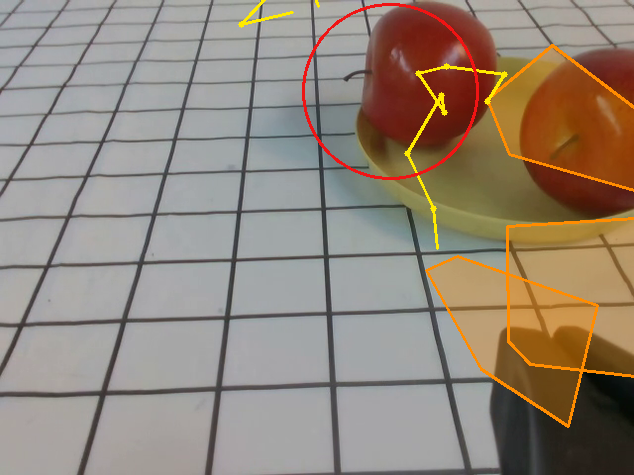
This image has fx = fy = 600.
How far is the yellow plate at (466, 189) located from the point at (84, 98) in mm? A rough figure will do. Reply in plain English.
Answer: The 3D distance between the yellow plate at (466, 189) and the point at (84, 98) comes to 285 millimetres.
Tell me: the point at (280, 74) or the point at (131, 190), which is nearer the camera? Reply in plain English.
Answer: Depth-wise, of the point at (280, 74) and the point at (131, 190), the nearer is the point at (131, 190).
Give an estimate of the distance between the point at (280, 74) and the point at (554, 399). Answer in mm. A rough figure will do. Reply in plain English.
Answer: The estimated distance from the point at (554, 399) to the point at (280, 74) is 417 millimetres.
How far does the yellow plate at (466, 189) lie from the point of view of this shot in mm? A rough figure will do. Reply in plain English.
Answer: The camera is separated from the yellow plate at (466, 189) by 348 millimetres.
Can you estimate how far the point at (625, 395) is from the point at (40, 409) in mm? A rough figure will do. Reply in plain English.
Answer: The estimated distance from the point at (625, 395) to the point at (40, 409) is 231 millimetres.
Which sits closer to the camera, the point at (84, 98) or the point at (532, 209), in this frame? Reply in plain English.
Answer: The nearer to the camera, of the point at (84, 98) and the point at (532, 209), is the point at (532, 209).
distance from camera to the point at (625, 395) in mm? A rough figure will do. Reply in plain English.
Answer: The point at (625, 395) lies at roughly 85 millimetres from the camera.
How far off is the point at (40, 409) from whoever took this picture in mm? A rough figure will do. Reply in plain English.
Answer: Relative to the camera, the point at (40, 409) sits at a depth of 249 millimetres.
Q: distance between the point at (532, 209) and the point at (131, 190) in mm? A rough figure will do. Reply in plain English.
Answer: Going straight from the point at (532, 209) to the point at (131, 190) covers 231 millimetres.
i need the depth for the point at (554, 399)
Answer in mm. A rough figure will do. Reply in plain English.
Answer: As far as I can tell, the point at (554, 399) is 84 millimetres from the camera.
